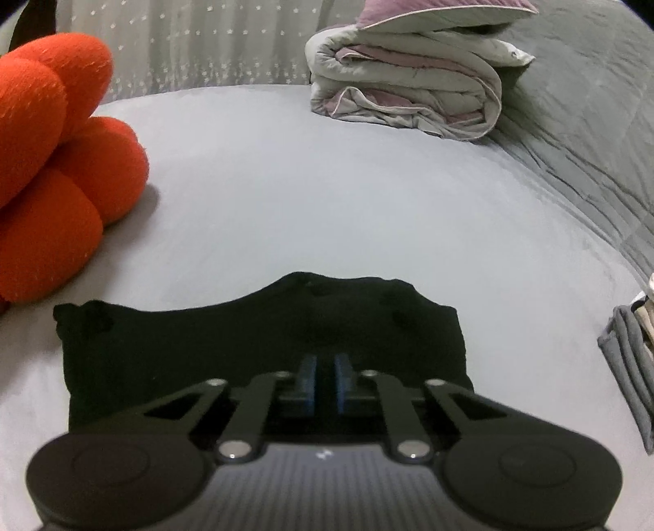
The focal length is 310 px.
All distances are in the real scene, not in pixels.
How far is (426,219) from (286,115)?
18.92 inches

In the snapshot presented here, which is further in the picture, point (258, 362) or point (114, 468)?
point (258, 362)

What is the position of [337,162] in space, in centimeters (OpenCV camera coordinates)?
(2.0, -19.3, 44.7)

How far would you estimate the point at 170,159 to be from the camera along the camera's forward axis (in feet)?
1.352

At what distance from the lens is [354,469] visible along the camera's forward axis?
54 millimetres

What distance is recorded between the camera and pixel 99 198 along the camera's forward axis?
0.235m

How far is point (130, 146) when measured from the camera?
26.7 cm

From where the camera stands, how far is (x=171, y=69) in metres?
1.346

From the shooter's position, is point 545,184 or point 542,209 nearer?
point 542,209

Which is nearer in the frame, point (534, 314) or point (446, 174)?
point (534, 314)

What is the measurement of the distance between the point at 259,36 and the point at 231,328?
203.0cm

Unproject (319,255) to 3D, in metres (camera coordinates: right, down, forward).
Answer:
(-0.005, -0.028, 0.281)

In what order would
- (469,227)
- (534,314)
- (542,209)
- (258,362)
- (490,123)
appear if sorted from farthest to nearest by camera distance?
1. (490,123)
2. (542,209)
3. (469,227)
4. (534,314)
5. (258,362)

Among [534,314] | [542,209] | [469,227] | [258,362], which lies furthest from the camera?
[542,209]

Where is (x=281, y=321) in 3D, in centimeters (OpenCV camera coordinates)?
(-3.0, 2.5, 21.1)

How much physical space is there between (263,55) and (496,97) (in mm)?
1576

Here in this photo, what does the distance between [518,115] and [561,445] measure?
2.998 ft

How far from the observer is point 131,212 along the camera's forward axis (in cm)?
30.3

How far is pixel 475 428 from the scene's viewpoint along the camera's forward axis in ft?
0.211

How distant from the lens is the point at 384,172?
0.440m

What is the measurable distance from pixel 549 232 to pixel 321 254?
1.251 ft

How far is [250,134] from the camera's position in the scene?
0.510 meters

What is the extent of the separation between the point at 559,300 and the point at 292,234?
1.033ft
